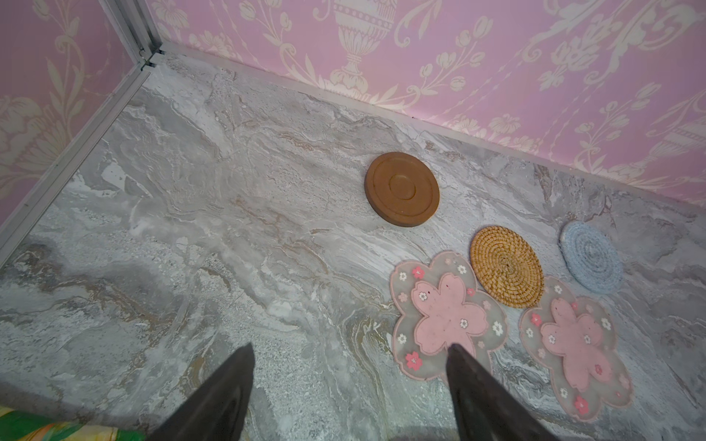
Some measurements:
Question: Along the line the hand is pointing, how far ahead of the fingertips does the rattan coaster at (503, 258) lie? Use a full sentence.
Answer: Only counting the approach direction, the rattan coaster at (503, 258) is forward of the fingertip plane by 22.1 centimetres.

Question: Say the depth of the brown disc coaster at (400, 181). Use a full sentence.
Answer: As far as I can tell, the brown disc coaster at (400, 181) is 35.7 centimetres from the camera.

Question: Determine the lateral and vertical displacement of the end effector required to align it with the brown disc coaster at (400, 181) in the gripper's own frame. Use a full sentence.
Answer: The sideways and vertical offset from the gripper's axis to the brown disc coaster at (400, 181) is 7.3 centimetres right and 3.0 centimetres down.

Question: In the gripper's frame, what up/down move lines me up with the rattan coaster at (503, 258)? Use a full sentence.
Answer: In the gripper's frame, the vertical correction needed to align with the rattan coaster at (503, 258) is 11.6 centimetres down.

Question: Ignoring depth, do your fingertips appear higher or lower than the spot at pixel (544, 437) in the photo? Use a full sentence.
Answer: In the photo, the fingertips appear higher than the spot at pixel (544, 437).

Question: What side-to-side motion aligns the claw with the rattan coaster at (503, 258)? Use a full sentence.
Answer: The left/right displacement of the rattan coaster at (503, 258) relative to the tool tip is 21.4 centimetres right.

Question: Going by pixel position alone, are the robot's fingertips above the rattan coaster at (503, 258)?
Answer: No.

